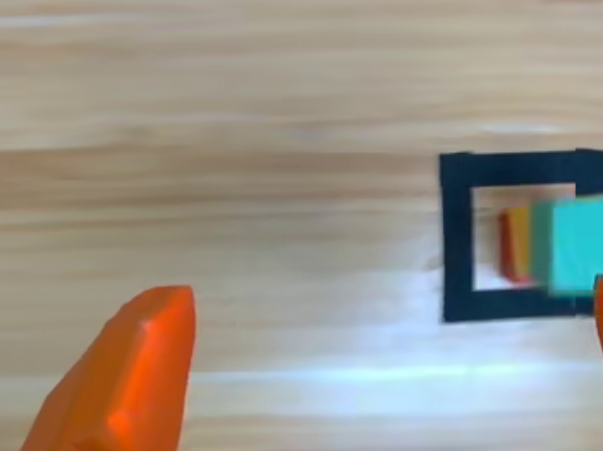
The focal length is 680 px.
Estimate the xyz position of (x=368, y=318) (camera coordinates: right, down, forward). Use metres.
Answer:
(0.041, 0.057, 0.409)

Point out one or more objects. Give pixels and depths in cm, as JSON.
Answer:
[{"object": "green cube", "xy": [588, 242], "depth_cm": 30.9}]

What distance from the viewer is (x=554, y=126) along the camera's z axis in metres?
0.399

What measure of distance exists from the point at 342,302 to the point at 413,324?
0.148 feet

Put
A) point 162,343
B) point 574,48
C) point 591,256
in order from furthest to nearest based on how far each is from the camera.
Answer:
point 574,48 > point 591,256 > point 162,343

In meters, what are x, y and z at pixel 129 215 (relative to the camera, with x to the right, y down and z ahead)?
(-0.103, -0.006, 0.419)

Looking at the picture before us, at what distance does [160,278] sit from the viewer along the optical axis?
0.418m

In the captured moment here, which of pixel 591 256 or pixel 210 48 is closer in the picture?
pixel 591 256

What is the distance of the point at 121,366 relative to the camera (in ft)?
0.342

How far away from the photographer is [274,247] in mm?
413

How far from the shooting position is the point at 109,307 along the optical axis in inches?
16.57

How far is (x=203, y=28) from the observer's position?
1.355 ft

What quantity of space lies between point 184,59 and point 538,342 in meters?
0.274

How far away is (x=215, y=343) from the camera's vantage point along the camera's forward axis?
1.366 ft

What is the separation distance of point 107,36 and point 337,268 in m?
0.194

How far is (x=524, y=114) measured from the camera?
40.0 centimetres

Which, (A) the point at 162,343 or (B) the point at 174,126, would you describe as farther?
(B) the point at 174,126

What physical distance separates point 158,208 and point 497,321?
21.7 centimetres
